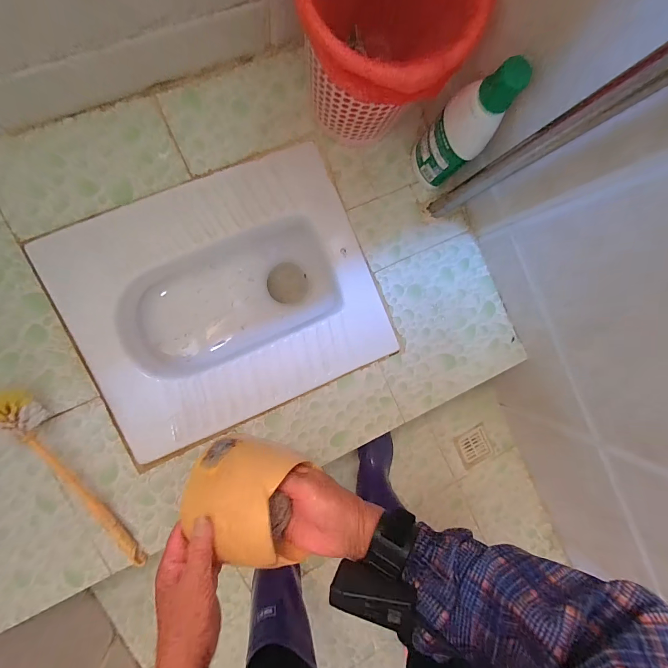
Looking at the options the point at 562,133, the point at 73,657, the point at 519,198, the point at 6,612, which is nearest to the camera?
the point at 562,133

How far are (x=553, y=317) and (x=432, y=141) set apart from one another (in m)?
0.365

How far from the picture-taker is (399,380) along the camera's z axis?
0.639 metres

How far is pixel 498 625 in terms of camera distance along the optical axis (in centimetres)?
24.4

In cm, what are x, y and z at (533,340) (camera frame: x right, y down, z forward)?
(39.0, 1.2, 63.7)

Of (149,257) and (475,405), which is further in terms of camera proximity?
(475,405)

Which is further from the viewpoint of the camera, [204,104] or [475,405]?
[475,405]

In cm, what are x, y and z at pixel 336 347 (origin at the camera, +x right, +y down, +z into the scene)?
(0.6, 2.6, 62.0)

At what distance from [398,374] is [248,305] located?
34.8 cm

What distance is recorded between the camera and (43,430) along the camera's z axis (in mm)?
549

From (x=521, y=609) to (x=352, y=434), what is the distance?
16.06 inches

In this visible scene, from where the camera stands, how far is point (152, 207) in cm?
55.0

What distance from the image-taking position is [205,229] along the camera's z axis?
57.3 cm

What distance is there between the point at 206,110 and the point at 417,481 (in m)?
0.935

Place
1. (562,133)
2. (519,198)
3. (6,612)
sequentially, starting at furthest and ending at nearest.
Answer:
(6,612) > (519,198) > (562,133)

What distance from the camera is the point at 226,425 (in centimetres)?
59.6

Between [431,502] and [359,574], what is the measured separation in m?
0.647

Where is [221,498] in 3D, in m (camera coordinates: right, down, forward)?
(-0.112, 0.165, 0.325)

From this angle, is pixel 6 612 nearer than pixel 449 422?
Yes

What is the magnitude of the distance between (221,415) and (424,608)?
441 millimetres

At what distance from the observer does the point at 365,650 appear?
0.870 m

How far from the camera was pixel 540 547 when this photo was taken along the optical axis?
0.880 metres

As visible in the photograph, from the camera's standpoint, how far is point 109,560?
0.576 metres
